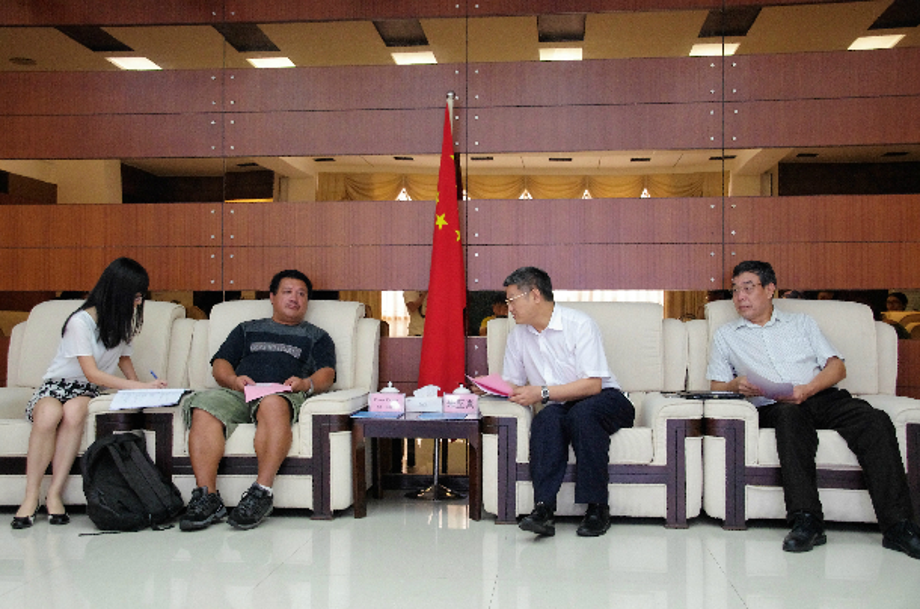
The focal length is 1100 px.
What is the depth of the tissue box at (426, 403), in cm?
541.3
